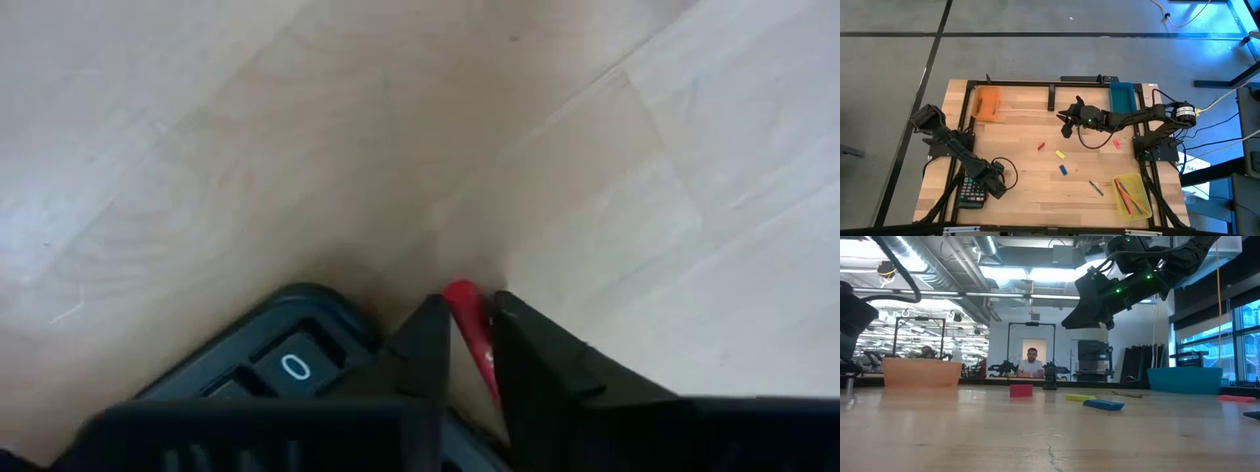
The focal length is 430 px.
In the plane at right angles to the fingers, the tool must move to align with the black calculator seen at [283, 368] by 4.1 cm to the left and 0.2 cm down.
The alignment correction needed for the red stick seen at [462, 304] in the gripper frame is 0.2 cm to the left and 1.0 cm up.
